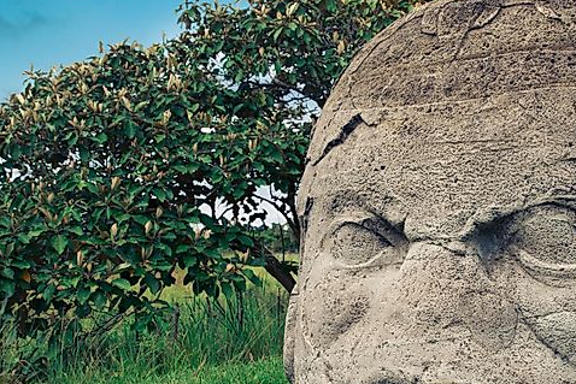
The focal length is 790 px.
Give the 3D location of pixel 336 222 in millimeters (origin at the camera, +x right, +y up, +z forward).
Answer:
(208, -128, 3341)

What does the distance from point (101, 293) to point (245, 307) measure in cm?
160

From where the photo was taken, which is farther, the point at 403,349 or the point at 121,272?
the point at 121,272

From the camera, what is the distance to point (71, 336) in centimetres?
606

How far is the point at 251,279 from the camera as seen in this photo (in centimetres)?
617

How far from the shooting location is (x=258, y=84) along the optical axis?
6.89 m

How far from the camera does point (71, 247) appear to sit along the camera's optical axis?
19.5ft

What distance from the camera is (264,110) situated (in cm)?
679

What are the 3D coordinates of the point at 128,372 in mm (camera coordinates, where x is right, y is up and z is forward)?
(-1145, -1302, 5708)

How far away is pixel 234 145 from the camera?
6.18 metres

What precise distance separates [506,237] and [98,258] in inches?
149

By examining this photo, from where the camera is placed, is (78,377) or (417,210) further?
(78,377)

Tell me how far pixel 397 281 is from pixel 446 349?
0.34m

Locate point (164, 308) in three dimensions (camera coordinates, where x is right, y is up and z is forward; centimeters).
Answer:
(-94, -89, 606)

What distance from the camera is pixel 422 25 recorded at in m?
3.37

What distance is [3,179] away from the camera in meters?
6.46

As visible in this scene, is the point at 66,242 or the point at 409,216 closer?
the point at 409,216

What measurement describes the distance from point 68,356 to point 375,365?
12.0ft

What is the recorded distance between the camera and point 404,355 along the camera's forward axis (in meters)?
2.90

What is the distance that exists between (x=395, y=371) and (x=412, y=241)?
1.67 ft

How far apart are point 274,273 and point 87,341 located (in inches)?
67.6
